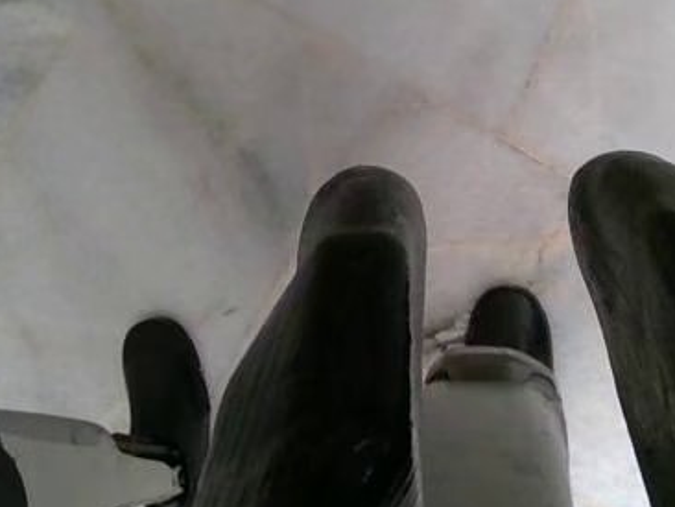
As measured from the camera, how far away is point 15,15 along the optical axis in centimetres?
73.7

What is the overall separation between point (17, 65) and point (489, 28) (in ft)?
1.479

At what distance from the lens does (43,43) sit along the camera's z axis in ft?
2.394

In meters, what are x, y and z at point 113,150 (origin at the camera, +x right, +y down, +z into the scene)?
(-0.206, -0.097, 0.713)

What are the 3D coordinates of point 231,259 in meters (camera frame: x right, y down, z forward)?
(-0.093, 0.004, 0.683)

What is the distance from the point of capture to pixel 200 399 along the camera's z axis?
658 mm

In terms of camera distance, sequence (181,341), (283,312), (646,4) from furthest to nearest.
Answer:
(181,341) → (646,4) → (283,312)

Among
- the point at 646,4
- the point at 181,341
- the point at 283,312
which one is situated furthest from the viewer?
the point at 181,341

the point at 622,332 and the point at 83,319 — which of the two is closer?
the point at 622,332

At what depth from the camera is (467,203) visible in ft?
2.073

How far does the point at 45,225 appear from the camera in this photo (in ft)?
2.394

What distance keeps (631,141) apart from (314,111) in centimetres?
27.7

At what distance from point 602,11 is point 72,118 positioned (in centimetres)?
49.4

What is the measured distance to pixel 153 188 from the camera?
701 millimetres

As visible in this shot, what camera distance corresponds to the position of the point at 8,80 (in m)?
0.740

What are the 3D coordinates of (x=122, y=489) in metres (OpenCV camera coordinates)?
(-0.141, 0.155, 0.531)

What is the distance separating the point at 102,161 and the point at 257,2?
20.6 centimetres

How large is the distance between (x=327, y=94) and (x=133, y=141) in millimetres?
188

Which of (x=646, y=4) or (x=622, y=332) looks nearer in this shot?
(x=622, y=332)

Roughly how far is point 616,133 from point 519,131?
0.082m

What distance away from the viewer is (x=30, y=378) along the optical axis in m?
0.735

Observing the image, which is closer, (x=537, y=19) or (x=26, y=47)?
(x=537, y=19)

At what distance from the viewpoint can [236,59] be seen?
0.681 metres
